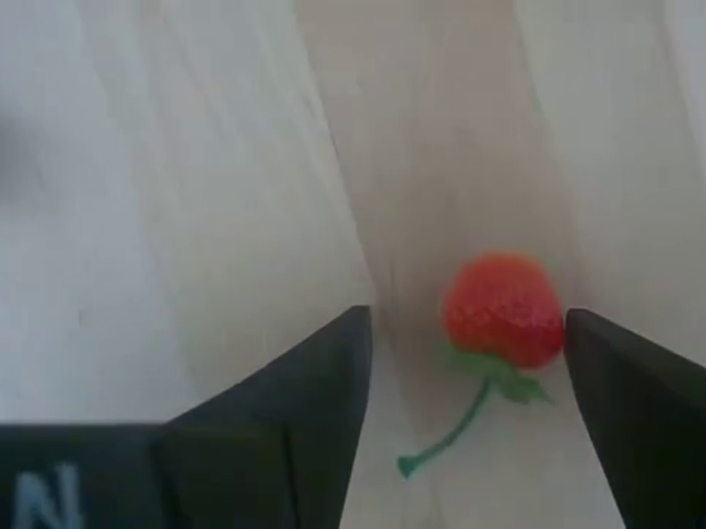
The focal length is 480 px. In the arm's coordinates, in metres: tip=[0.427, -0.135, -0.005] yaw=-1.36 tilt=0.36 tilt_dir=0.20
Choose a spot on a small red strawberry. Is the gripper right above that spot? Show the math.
Small red strawberry: at (503, 310)
Spot straight below the gripper: (466, 345)
Error right in the picture ≈ 0.008 m
Error up in the picture ≈ 0.009 m
Picture right, in the arm's axes = (cos(yaw), sin(yaw)) = (cos(-1.36), sin(-1.36)) = (0.209, -0.978)
Picture up, in the arm's axes = (-sin(yaw), cos(yaw)) = (0.978, 0.209)
Move = error right * picture right + error up * picture up = 0.008 * (0.209, -0.978) + 0.009 * (0.978, 0.209) = (0.010, -0.006) m
Goal = tip + move = (0.427, -0.135) + (0.010, -0.006) = (0.437, -0.141) m
Length of the move = sqrt(0.010^2 + (-0.006)^2) = 0.012 m
Lined up (within 0.02 m)? 0.012 < 0.02, so yes
